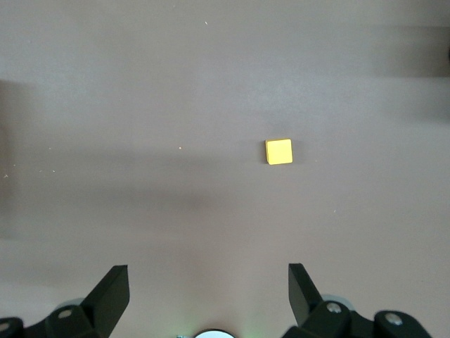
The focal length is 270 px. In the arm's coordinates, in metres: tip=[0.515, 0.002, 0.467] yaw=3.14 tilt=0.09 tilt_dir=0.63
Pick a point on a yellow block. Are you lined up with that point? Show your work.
Yellow block: pixel (278, 149)
Going straight down, the gripper lands at: (234, 161)
Gap right in the image ≈ 0.095 m
Gap up in the image ≈ 0.032 m
Image right, in the arm's axes = (cos(yaw), sin(yaw)) = (cos(3.14), sin(3.14)) = (-1.000, 0.002)
Image up, in the arm's axes = (-sin(yaw), cos(yaw)) = (-0.002, -1.000)
Move = gap right * image right + gap up * image up = 0.095 * (-1.000, 0.002) + 0.032 * (-0.002, -1.000) = (-0.095, -0.032) m
New position = tip + move = (0.515, 0.002) + (-0.095, -0.032) = (0.420, -0.030) m
Distance to move = sqrt((-0.095)^2 + (-0.032)^2) = 0.100 m
Lined up (within 0.02 m)? 0.100 >= 0.02, so no
